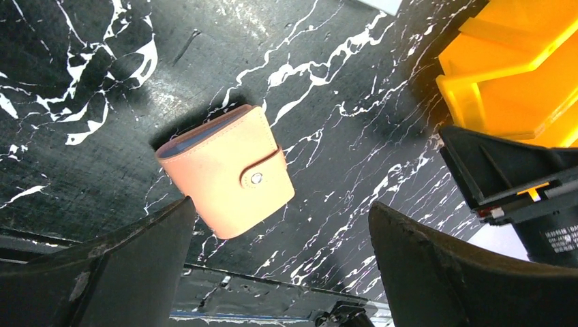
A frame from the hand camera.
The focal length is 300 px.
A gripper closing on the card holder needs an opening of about 8 cm.
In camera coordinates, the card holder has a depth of 21 cm.
